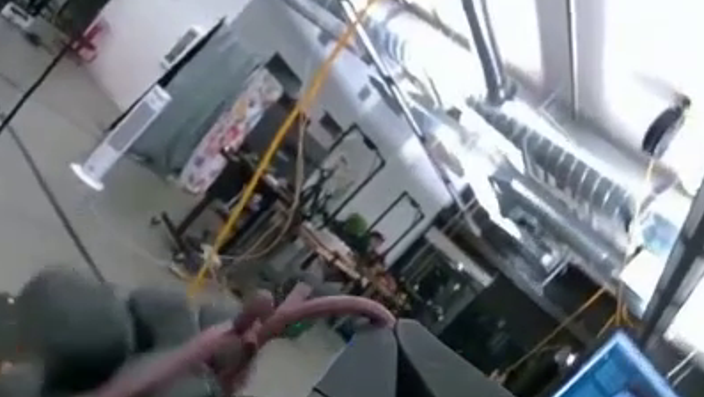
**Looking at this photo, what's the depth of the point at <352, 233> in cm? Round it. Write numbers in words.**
Five hundred thirteen centimetres.

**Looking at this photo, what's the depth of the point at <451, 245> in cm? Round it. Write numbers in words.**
Five hundred seven centimetres.

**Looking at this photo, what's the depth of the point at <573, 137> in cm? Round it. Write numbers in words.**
Four hundred thirty-five centimetres.

